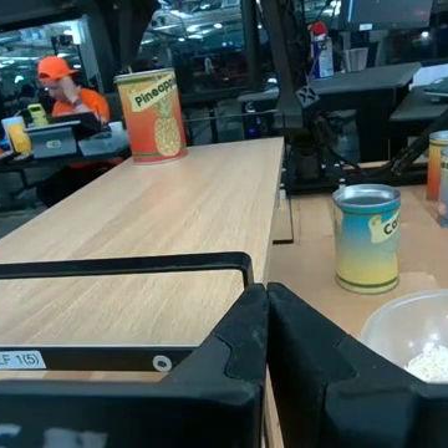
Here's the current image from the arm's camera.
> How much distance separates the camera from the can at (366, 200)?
~40.1 centimetres
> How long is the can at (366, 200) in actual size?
~11.4 centimetres
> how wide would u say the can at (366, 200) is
~6.3 centimetres
